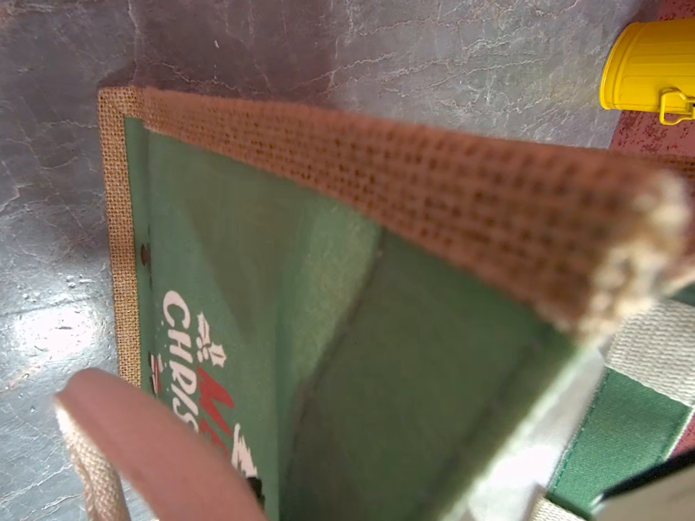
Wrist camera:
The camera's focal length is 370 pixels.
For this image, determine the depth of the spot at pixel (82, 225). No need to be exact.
8 inches
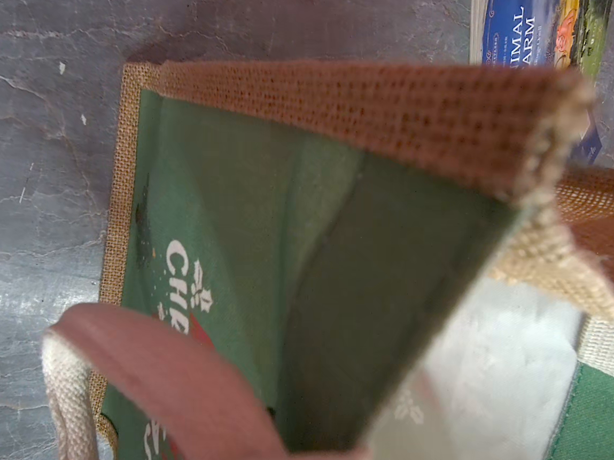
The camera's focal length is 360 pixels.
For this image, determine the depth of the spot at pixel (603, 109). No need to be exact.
20 inches
